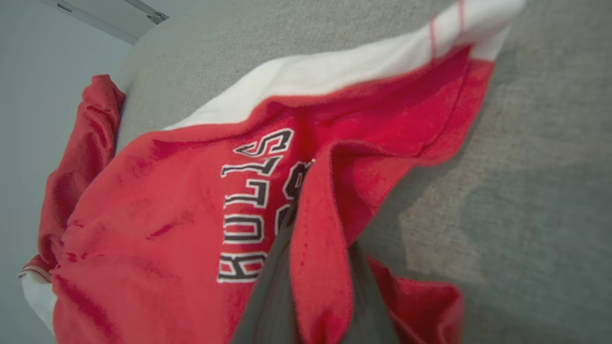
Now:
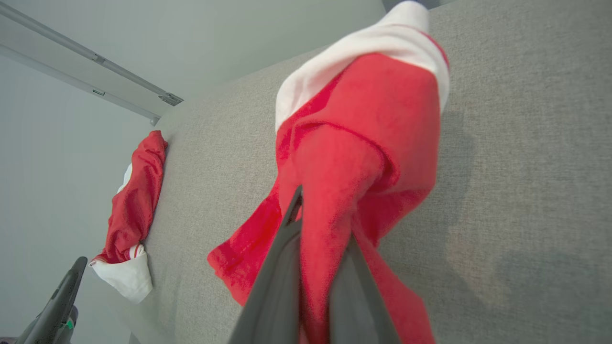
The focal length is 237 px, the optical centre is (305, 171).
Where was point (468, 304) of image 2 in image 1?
out of view
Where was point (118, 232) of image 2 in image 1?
[51, 236]
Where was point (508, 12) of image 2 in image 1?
out of view
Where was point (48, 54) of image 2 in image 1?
out of view
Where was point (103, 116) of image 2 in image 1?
[75, 40]
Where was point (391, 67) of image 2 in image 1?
moved
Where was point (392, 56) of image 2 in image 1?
moved
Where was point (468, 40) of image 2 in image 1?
out of view
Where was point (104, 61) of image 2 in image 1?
out of view
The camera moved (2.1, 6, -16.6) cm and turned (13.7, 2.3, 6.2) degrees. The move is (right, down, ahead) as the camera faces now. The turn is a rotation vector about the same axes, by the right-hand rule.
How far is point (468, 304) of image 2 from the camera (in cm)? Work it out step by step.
In image 1: out of view, so can't triangulate
Depth by eye ≈ 14.0 cm
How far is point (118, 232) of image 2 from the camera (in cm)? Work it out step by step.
In image 1: (51, 236)
Lens distortion: too large to triangulate
Depth by eye ≈ 38.1 cm
